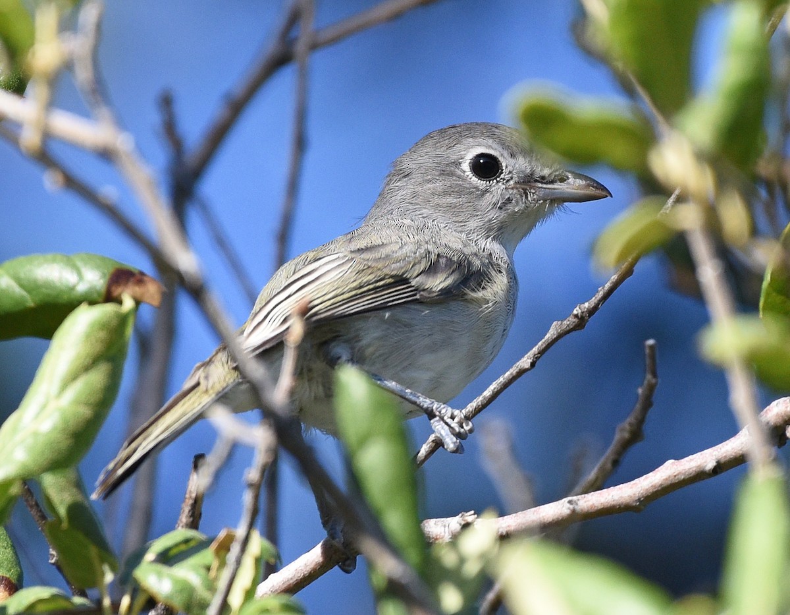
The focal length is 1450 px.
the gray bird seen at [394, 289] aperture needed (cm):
4
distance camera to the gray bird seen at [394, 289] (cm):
25
